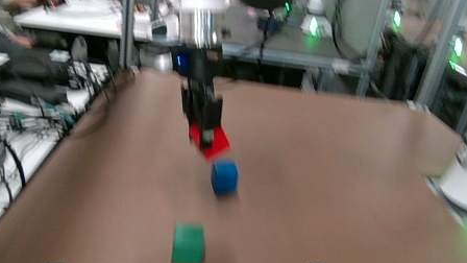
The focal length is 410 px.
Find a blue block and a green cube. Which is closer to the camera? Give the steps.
Blue block: at (224, 170), depth ≈ 88.4 cm
Green cube: at (190, 235), depth ≈ 68.8 cm
Comparison: 68.8 < 88.4
Closer to the camera: green cube
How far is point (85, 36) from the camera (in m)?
2.273
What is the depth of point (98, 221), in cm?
75.4
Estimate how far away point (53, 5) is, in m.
2.638
